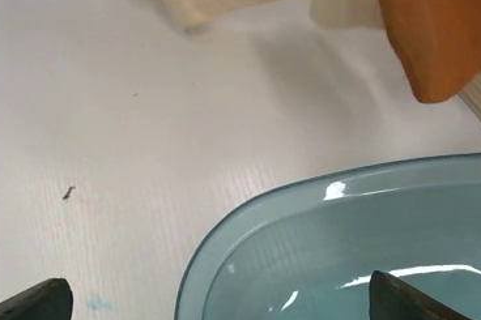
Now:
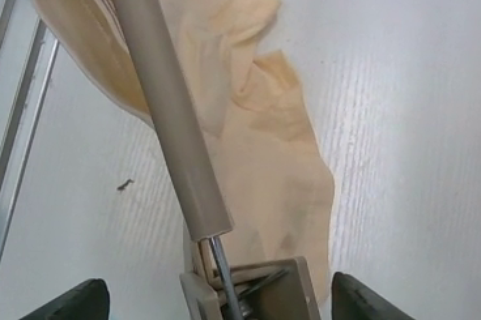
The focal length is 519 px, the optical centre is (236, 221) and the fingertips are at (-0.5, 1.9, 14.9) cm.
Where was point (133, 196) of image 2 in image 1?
[80, 198]
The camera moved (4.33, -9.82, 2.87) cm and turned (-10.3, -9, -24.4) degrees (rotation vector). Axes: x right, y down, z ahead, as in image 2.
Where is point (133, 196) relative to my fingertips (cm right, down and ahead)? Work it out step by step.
Same point in image 1: (80, 198)
Lens distortion: small
With the camera's turn undone = (80, 198) rotated by (10.3, 9, 24.4) degrees = (203, 61)
Disparity in y = 61 - 196 = -135 px
Pixels from centre = 61 - 221 = -160 px
Depth = (focal length · move down - pixels from centre · move ahead) / disparity = (519 · (-9.82) - (-160) · 2.87) / (-135) = (-5096.58 - (-459.2)) / (-135) = -4637.38 / (-135) = 34.4 cm
Right of the camera = (x - centre x) · depth / focal length = (133 - 236) · 34.4 / 519 = -6.8 cm
Down from the camera = (y - centre y) · depth / focal length = (196 - 221) · 34.4 / 519 = -1.7 cm
Offset = (right, down, depth) - fingertips = (-6.8, -1.7, 34.4) - (-0.5, 1.9, 14.9) = (-6.3, -3.6, 19.5) cm
Is that point where the fingertips would close? no
